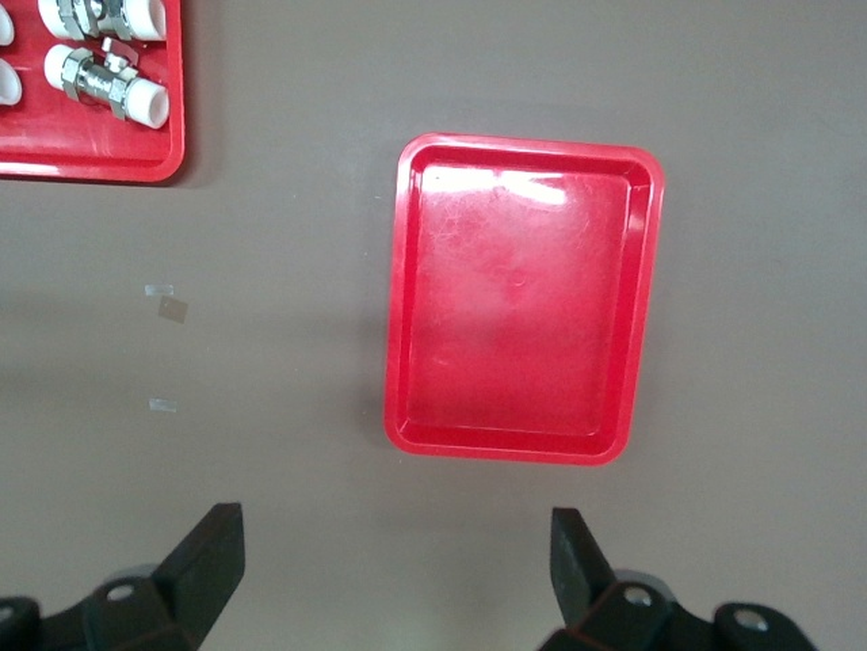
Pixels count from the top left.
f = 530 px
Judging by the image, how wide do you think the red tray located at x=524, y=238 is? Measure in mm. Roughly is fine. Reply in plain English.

262 mm wide.

